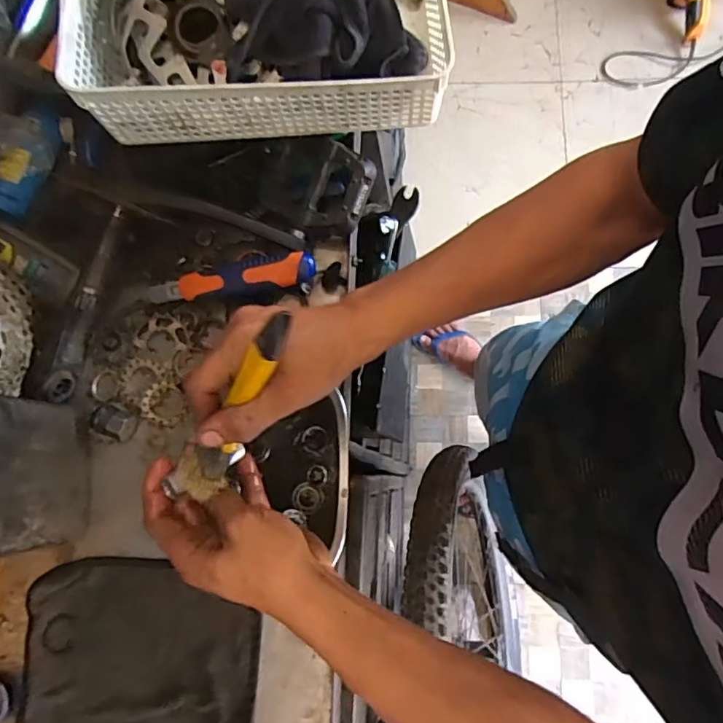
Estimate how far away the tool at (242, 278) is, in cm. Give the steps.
Edges: (147, 297), (315, 265)
Real span parallel to the image plane ≈ 18.2 cm
Span in the image = √((315 − 147)² + (297 − 265)²) = 171 px
Focal length ≈ 540 px
Depth = focal length × real span / span in the image = 540 × 18.2 / 171 = 57.5 cm
